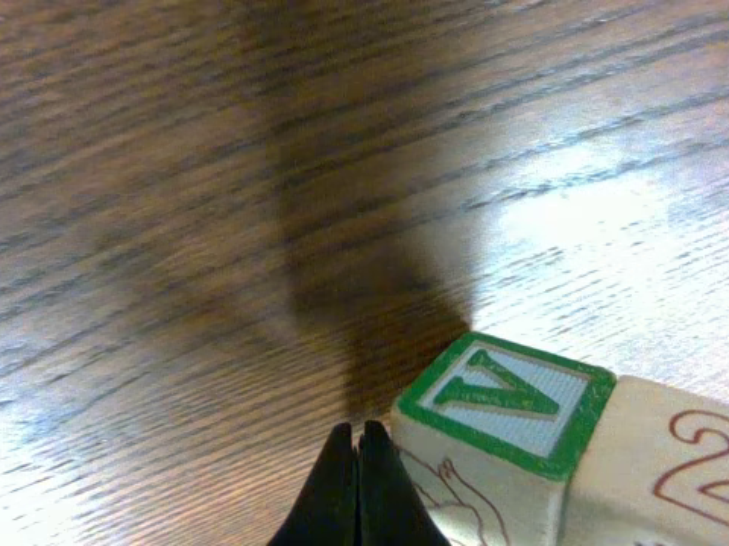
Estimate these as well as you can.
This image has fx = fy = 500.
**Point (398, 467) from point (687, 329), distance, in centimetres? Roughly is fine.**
Approx. 9 centimetres

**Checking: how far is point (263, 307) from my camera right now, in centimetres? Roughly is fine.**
Approx. 9 centimetres

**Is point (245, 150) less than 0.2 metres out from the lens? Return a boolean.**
True

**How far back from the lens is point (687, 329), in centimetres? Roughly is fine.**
Approx. 13 centimetres

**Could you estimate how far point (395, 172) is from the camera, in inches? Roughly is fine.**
Approx. 3 inches

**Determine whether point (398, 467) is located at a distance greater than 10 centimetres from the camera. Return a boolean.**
False

